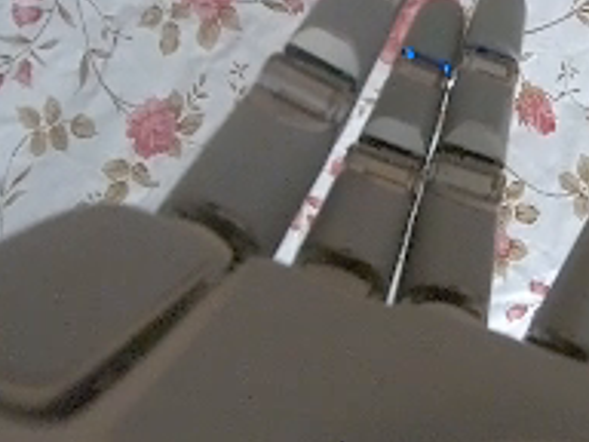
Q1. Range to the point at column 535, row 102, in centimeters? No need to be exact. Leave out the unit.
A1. 57

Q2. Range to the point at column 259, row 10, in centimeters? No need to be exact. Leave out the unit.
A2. 63

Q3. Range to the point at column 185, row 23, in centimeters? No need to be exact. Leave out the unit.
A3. 65

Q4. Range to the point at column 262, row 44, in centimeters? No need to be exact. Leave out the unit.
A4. 63

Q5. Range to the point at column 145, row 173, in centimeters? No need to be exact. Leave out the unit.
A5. 67

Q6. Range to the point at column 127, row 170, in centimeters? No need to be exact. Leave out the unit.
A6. 68

